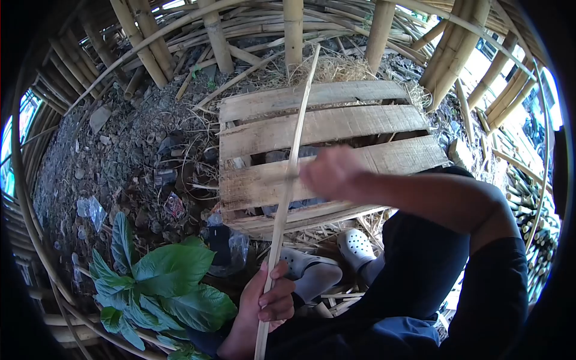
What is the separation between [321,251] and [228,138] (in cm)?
50.7

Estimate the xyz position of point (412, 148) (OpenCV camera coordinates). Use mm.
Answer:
(329, -62, 389)

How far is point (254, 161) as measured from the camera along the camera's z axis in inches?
30.65

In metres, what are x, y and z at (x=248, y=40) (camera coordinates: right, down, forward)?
(-0.309, -1.131, 1.266)

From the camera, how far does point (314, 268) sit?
1.760 ft

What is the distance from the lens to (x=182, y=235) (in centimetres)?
66.8

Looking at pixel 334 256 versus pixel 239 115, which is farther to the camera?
pixel 334 256

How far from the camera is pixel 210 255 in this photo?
0.394m

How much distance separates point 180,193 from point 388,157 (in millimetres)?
794

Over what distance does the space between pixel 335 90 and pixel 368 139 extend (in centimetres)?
38.3

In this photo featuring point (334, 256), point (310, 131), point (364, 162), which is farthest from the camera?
point (334, 256)

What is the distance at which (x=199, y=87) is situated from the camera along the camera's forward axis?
1010 mm

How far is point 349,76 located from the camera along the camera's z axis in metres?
0.779

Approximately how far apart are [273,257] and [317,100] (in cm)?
40.5

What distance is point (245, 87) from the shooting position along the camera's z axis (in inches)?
39.63

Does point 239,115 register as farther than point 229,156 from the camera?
Yes

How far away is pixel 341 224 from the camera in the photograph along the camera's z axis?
2.219ft

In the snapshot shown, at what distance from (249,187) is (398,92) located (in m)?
0.535

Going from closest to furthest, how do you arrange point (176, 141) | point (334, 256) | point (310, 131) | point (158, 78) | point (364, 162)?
1. point (364, 162)
2. point (310, 131)
3. point (334, 256)
4. point (176, 141)
5. point (158, 78)

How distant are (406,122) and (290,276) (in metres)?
0.620

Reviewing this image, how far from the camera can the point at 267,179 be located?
1.238 feet

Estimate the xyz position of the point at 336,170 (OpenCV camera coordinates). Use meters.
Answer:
(0.077, -0.003, 0.269)
